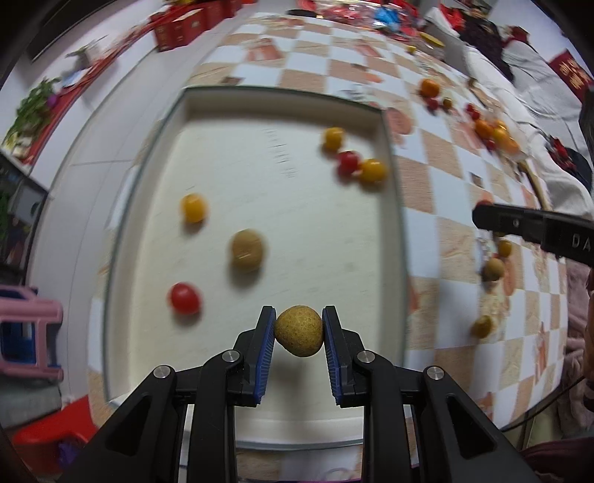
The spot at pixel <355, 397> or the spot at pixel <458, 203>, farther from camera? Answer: spot at pixel <458, 203>
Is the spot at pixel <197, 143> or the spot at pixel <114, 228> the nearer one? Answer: spot at pixel <114, 228>
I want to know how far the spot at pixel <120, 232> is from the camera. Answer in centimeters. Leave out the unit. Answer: 12.8
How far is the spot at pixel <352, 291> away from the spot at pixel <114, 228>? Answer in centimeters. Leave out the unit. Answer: 21.6
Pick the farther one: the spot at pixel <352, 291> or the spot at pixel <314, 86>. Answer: spot at pixel <314, 86>
